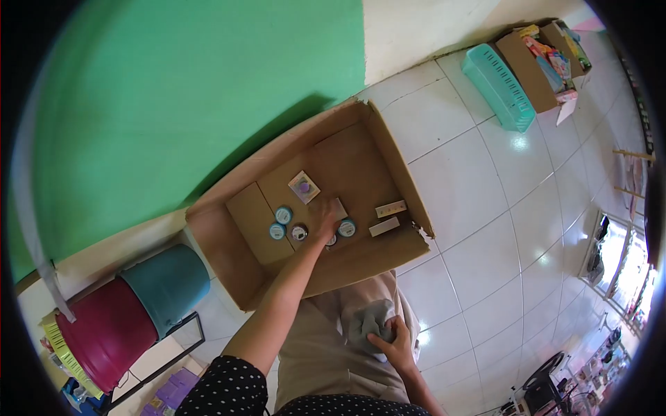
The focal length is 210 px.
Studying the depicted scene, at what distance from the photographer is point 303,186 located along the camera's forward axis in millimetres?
609

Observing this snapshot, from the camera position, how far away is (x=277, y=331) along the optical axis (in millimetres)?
232

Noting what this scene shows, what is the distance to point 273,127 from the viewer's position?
1.568 ft

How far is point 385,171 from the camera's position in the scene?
0.584 m

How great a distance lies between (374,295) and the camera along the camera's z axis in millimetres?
507

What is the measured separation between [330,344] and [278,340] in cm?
25.7

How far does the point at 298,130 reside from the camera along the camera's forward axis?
41.8 centimetres

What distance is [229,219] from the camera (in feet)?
2.137

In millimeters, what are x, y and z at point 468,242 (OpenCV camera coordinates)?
(444, 89, 604)

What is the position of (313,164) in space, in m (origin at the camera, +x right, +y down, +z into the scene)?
(-0.064, -0.153, 0.622)

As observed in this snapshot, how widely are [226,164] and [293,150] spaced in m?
0.181

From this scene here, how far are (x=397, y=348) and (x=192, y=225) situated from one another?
23.31 inches

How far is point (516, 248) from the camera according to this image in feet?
1.896

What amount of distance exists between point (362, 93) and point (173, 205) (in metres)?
0.618

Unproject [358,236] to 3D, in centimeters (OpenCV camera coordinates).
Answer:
(6.9, 6.2, 62.7)

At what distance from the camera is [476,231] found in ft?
1.927

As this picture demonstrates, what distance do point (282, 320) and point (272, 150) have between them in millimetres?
360

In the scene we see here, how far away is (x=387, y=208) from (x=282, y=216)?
31.4 centimetres
